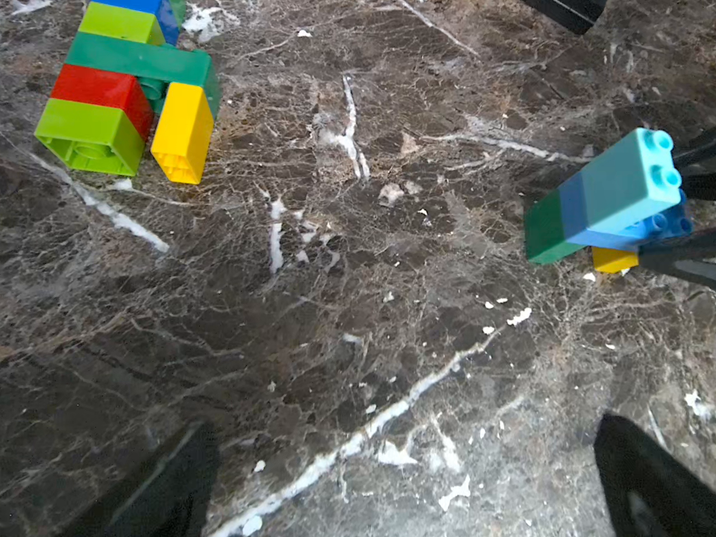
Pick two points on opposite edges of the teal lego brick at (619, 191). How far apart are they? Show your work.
Real size: about 3.4 cm
Endpoints: (600, 154), (635, 223)
Size in pixels = sqrt((635 - 600)^2 + (223 - 154)^2) = 77 px
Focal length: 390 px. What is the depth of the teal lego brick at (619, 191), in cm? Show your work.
Distance from the camera = focal length * real size / size in pixels = 390 * 3.4 / 77 = 17.2 cm
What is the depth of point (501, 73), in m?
0.298
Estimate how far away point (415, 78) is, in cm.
27.7
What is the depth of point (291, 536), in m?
0.172
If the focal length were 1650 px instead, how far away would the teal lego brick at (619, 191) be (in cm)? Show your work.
Distance from the camera = focal length * real size / size in pixels = 1650 * 3.4 / 77 = 72.9 cm
